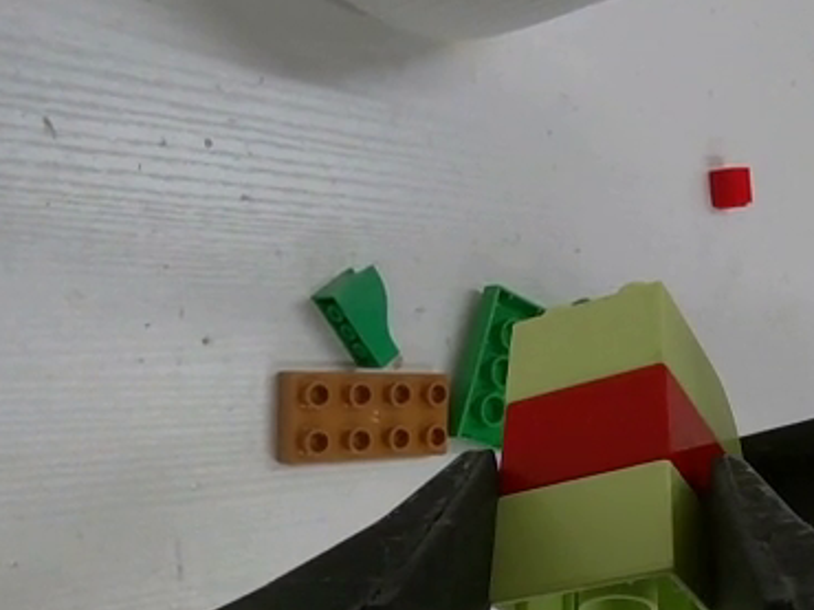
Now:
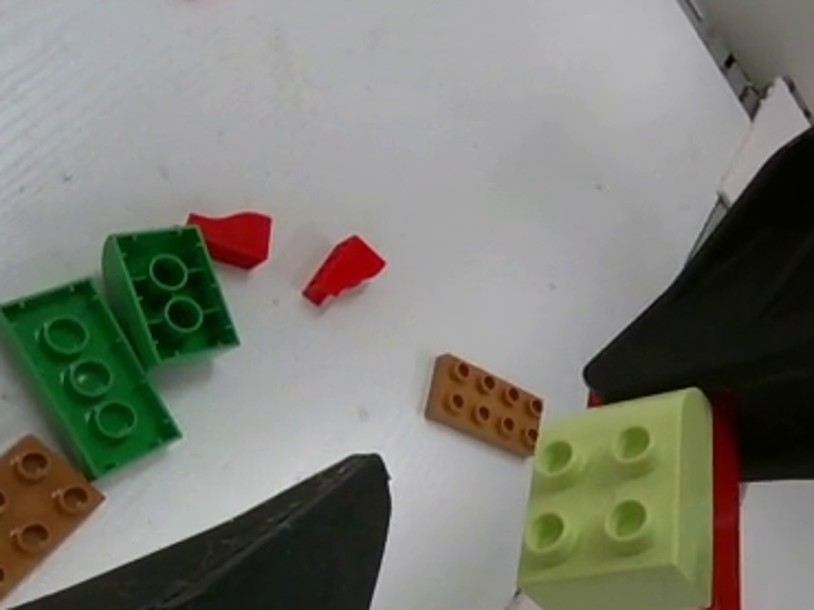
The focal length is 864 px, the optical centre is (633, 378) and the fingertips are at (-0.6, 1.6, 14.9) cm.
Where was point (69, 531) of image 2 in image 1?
[417, 455]
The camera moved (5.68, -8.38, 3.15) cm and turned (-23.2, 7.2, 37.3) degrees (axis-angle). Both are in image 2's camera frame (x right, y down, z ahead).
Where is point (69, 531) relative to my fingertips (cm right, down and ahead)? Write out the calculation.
Same point in image 1: (417, 455)
Lens distortion: small
Without the rotation = (417, 455) rotated by (23.2, -7.2, -37.3) degrees = (283, 279)
Parallax in y = 279 - 531 = -252 px
Pixels from centre = 279 - 378 = -99 px
Depth = (focal length * move down - pixels from centre * move ahead) / parallax = (864 * (-8.38) - (-99) * 3.15) / (-252) = (-7240.32 - (-311.85)) / (-252) = -6928.47 / (-252) = 27.5 cm
Right of the camera ≈ -18.2 cm
Down from the camera ≈ 5.0 cm
Offset = (right, down, depth) - fingertips = (-18.2, 5.0, 27.5) - (-0.6, 1.6, 14.9) = (-17.6, 3.4, 12.6) cm
If I closed now, would that point be between the fingertips? no
